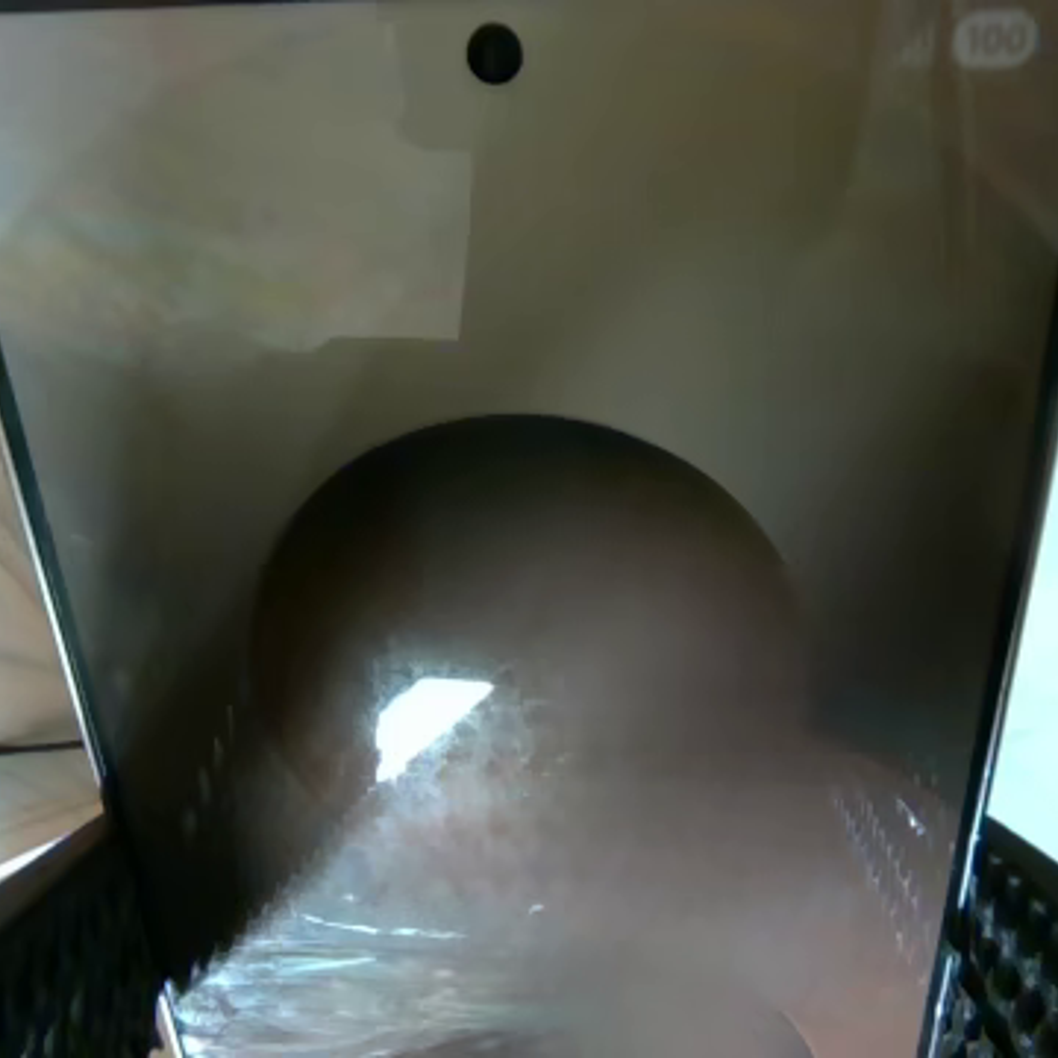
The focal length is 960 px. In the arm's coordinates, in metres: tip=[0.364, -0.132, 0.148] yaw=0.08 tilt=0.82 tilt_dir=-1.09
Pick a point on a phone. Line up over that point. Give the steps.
Phone: at (521, 310)
Going straight down, the gripper lands at: (562, 868)
Offset right in the image ≈ 0.011 m, after correcting for the viewing angle (in raw pixels, the point is left of the landing spot)
Offset up in the image ≈ 0.042 m
Image right, in the arm's axes = (cos(yaw), sin(yaw)) = (cos(0.08), sin(0.08)) = (0.997, 0.080)
Image up, in the arm's axes = (-sin(yaw), cos(yaw)) = (-0.080, 0.997)
Move = offset right * image right + offset up * image up = 0.011 * (0.997, 0.080) + 0.042 * (-0.080, 0.997) = (0.008, 0.043) m
Target = tip + move = (0.364, -0.132) + (0.008, 0.043) = (0.372, -0.089) m
Length of the move = sqrt(0.008^2 + 0.043^2) = 0.044 m
Lined up before the move (within 0.02 m)? 0.044 >= 0.02, so no
